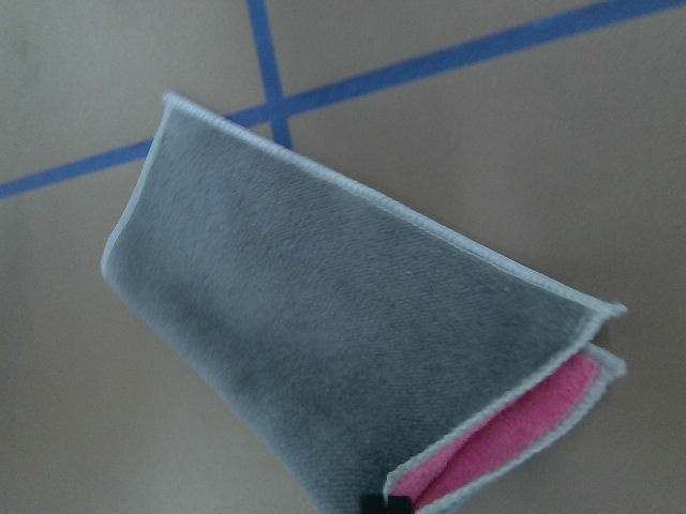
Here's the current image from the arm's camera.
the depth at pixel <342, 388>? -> 9.2in
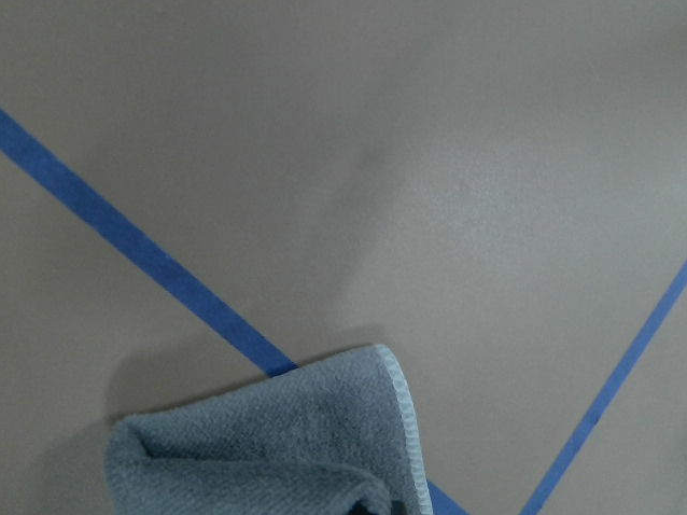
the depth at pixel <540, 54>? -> 9.3in
